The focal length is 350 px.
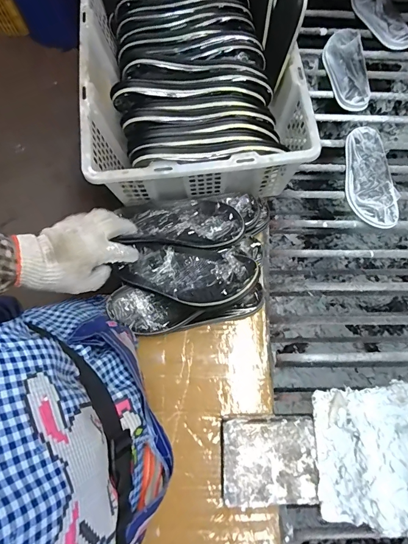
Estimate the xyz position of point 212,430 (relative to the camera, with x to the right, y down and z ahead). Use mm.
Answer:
(14, 242, 547)

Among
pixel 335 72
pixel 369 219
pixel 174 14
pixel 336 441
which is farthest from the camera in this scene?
pixel 335 72

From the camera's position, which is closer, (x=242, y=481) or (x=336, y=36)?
(x=242, y=481)

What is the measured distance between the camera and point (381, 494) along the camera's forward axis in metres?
0.455

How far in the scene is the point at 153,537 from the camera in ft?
1.672

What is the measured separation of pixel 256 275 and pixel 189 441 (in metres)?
0.274

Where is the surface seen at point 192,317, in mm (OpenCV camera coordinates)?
(-17, 70, 552)

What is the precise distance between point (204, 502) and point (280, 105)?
25.26 inches

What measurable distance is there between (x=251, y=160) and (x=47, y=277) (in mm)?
318

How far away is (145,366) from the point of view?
0.570 metres

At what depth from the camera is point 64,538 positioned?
0.245m

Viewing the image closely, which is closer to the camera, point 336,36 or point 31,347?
point 31,347

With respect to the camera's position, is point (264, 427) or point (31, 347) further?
point (264, 427)

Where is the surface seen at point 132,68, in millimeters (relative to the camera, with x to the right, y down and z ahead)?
(-108, -307, 515)

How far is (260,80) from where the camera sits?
0.530 meters

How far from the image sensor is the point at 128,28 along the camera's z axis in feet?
1.857

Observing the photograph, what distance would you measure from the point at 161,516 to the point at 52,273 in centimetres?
37.5

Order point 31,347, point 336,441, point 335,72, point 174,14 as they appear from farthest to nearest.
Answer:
point 335,72 → point 174,14 → point 336,441 → point 31,347

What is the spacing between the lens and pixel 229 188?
0.594m

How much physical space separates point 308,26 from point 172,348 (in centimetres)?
87.9

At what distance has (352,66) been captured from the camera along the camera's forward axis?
768 millimetres

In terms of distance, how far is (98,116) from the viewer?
55.3cm

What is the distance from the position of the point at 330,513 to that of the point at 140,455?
29.6cm
